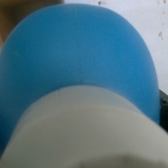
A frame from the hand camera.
- Seen from the camera, which is farther off, the spot at pixel (159, 56) or the spot at pixel (0, 1)?
- the spot at pixel (159, 56)
- Work out how far the spot at pixel (17, 9) is from the spot at pixel (147, 21). No need to be exact.
- 27 centimeters
- distance camera the spot at pixel (158, 57)
No need to be exact.
- 46 centimeters
- From this vantage point, how far off is the spot at pixel (160, 10)? No need to be exact.
- 43 centimeters
- How much distance separates the camera from the spot at pixel (147, 21)? No need to be exact.
- 43 centimeters
- How far away from the viewer does the spot at pixel (17, 9) sit? No need to be exact.
- 38 centimeters
